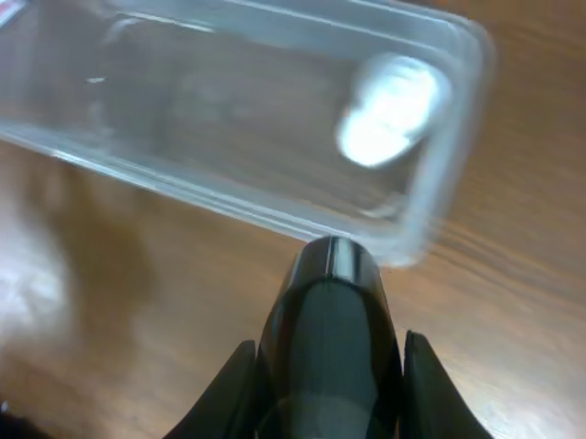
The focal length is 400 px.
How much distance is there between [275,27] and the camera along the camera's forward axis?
0.320m

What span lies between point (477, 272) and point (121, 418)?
0.347m

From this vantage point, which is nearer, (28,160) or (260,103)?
(260,103)

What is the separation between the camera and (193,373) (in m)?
0.357

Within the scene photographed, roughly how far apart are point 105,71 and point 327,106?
0.685 feet

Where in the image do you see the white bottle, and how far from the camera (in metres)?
[388,109], 0.301 metres

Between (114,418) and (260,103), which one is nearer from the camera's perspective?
(260,103)

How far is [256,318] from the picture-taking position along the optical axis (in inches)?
13.31

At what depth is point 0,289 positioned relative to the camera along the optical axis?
1.337ft

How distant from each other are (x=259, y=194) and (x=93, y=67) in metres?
0.198

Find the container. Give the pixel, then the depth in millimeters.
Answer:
[214, 200], 343 millimeters

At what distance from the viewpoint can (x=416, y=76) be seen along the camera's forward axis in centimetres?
29.4

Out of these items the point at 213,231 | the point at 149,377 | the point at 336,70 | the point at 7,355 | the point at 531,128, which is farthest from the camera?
the point at 7,355

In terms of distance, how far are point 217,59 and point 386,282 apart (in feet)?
0.758

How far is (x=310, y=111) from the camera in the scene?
0.317 m

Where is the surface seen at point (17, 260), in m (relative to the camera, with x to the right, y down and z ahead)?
(-0.272, 0.040, 0.400)

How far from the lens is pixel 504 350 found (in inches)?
11.36

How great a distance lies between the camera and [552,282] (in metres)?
0.278

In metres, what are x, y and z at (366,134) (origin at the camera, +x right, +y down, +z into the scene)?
(0.058, -0.066, 0.306)
